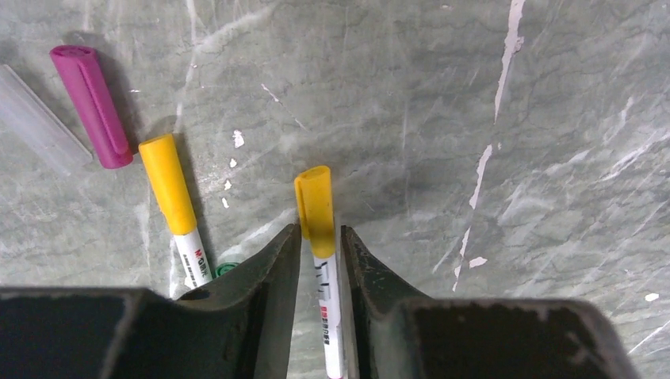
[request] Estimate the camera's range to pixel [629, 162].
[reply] Somewhere near 14.8 cm.
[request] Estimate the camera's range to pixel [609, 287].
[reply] Somewhere near 18.6 cm.
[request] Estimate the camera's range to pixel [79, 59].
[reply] Somewhere near 10.6 cm.
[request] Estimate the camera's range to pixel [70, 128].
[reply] Somewhere near 12.8 cm.
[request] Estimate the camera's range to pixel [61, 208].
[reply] Somewhere near 14.4 cm.
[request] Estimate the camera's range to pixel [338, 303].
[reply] Somewhere near 16.8 cm.
